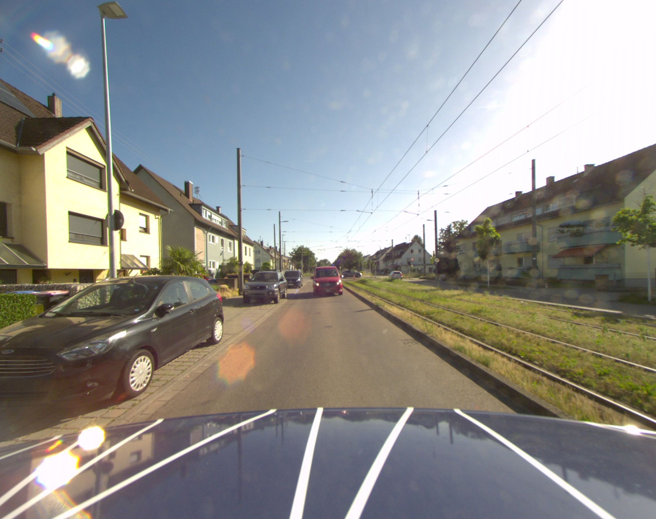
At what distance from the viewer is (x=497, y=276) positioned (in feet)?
112

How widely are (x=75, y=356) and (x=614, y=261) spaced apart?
31504 millimetres

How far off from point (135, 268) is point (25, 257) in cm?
520

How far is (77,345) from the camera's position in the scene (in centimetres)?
290

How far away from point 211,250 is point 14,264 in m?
19.0

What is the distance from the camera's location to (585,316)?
902cm

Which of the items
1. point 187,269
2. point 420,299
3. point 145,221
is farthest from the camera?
point 145,221

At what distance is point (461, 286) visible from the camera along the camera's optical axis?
27.4 metres

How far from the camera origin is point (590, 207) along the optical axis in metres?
23.7

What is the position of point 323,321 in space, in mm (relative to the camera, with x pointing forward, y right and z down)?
(9266, -169, 2200)

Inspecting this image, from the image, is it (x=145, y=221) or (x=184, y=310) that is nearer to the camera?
(x=184, y=310)

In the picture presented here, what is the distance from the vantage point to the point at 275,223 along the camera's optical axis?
52.4 metres

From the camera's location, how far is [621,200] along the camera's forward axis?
2124 centimetres

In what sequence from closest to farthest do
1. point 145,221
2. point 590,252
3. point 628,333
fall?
point 628,333 < point 145,221 < point 590,252

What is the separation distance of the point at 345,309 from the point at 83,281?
13541 mm

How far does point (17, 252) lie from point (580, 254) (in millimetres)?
35532

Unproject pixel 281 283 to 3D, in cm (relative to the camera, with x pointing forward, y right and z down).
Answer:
(1433, -257, 131)

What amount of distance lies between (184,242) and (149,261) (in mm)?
7212

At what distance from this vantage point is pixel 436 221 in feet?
127

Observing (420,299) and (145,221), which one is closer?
(420,299)

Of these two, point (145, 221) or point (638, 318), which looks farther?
point (145, 221)

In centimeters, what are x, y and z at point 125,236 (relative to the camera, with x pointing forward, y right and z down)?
(1581, -1226, -136)

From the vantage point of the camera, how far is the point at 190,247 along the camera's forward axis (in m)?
24.9
